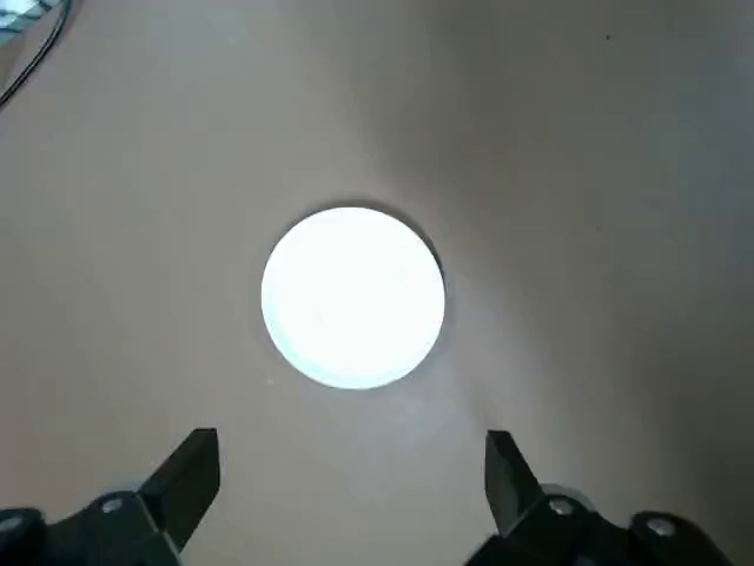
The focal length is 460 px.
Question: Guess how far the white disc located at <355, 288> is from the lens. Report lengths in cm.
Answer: about 47 cm

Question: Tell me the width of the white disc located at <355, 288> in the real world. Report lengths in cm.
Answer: about 19 cm

